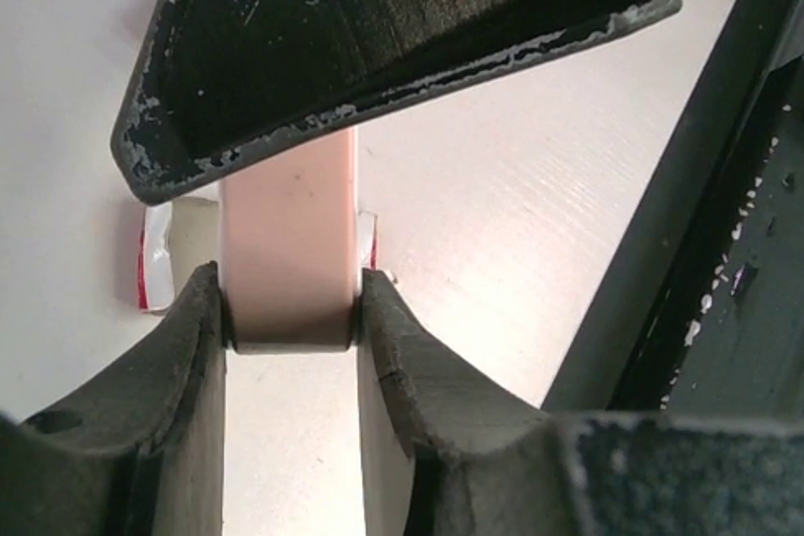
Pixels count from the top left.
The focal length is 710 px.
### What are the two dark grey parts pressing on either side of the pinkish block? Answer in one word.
Fingers

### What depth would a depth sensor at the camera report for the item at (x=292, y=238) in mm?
It's 116 millimeters away.

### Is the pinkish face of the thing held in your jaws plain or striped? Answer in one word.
Plain

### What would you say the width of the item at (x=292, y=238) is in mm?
Best guess: 22 millimeters.

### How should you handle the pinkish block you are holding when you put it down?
Lower it gently until it rests on a surface, then open your jaws slowly.

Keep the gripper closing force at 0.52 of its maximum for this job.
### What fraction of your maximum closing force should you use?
0.52 of the maximum

